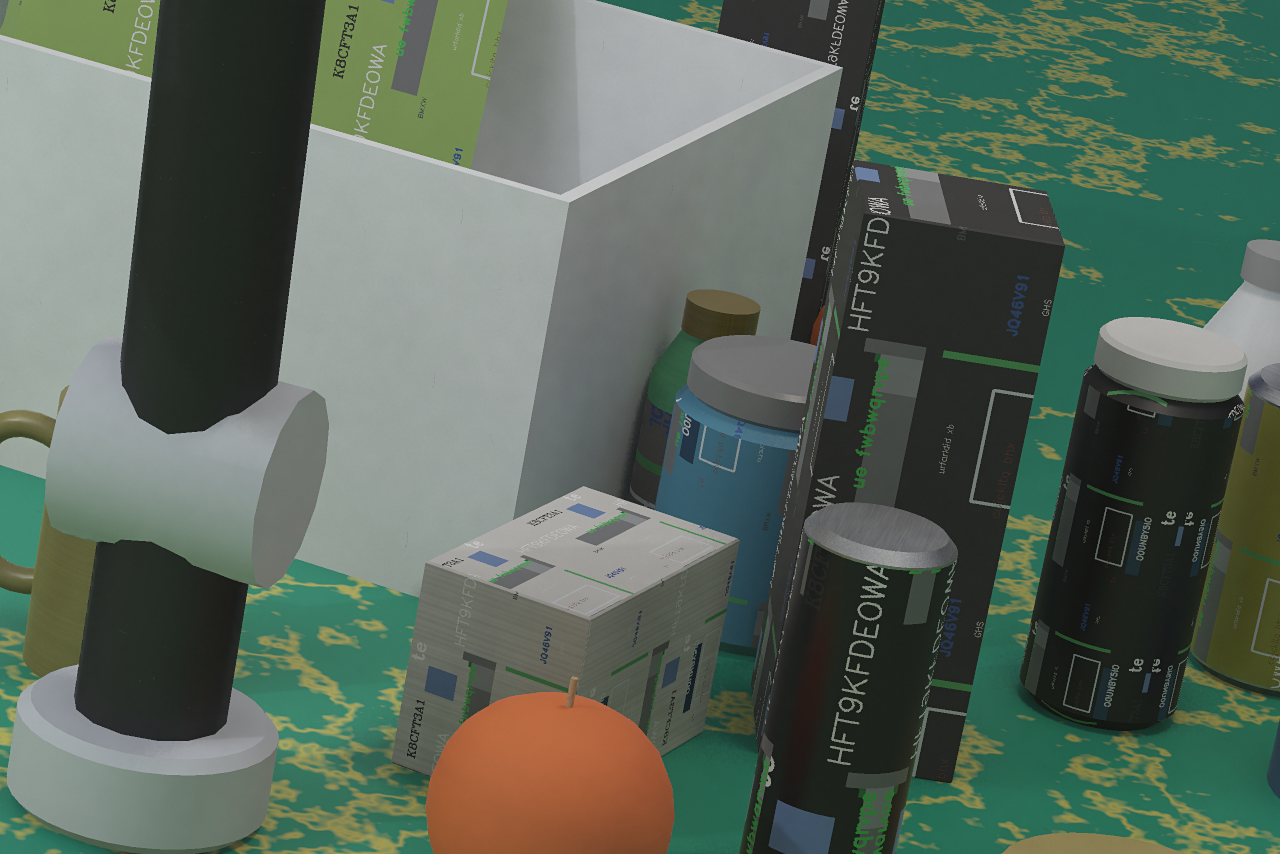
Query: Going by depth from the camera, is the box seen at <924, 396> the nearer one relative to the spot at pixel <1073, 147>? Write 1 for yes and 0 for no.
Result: 1
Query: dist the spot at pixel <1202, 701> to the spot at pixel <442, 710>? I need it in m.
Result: About 0.36 m
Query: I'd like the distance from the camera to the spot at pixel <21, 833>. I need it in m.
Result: About 1.64 m
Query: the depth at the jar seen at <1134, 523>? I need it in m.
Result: About 1.87 m
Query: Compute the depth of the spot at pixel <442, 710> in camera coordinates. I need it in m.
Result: About 1.73 m
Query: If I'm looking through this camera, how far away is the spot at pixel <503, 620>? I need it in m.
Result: About 1.71 m
